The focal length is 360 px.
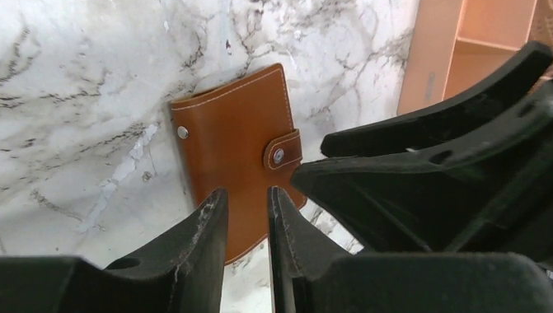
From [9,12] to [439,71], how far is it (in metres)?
0.34

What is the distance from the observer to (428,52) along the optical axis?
35.6cm

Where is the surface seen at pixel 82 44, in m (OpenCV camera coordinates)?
(-0.081, -0.047, 0.144)

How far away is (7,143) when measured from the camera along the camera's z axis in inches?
5.20

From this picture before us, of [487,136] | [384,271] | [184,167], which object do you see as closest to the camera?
[384,271]

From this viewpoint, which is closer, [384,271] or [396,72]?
[384,271]

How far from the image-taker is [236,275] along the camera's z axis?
244mm

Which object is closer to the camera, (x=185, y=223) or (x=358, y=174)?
(x=185, y=223)

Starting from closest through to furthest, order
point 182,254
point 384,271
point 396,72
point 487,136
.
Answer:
point 384,271
point 182,254
point 487,136
point 396,72

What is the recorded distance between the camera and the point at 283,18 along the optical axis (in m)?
0.23

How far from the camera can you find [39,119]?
138mm

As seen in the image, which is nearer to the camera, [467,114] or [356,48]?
[467,114]

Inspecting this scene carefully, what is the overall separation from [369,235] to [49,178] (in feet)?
0.49

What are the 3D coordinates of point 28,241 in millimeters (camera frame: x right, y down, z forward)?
(-103, 35, 144)

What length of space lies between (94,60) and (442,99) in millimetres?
308

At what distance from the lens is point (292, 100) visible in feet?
0.82

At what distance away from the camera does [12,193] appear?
13.7 cm

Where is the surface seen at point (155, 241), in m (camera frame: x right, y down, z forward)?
(-0.030, 0.021, 0.088)

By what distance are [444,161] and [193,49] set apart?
0.13m

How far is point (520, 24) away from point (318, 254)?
391 millimetres

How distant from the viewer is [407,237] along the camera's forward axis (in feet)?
0.55

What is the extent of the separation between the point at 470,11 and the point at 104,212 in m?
0.41

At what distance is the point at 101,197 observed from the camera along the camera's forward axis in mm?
164
